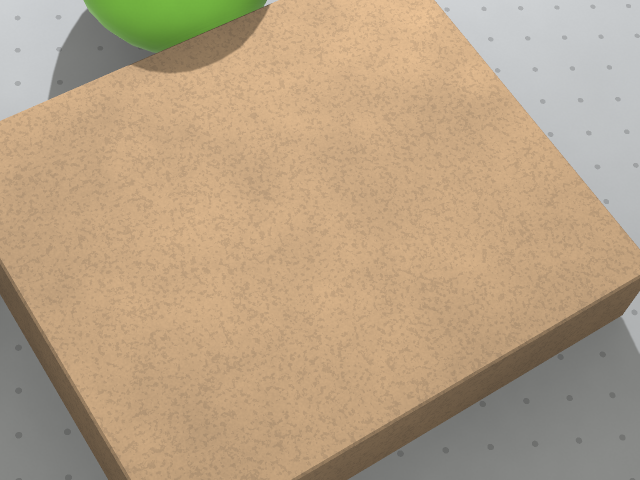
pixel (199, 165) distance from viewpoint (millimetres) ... 423
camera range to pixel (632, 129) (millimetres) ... 496
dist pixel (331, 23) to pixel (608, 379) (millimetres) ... 158
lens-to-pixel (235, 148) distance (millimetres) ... 428
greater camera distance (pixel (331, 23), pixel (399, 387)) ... pixel (331, 23)
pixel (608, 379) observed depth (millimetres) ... 443
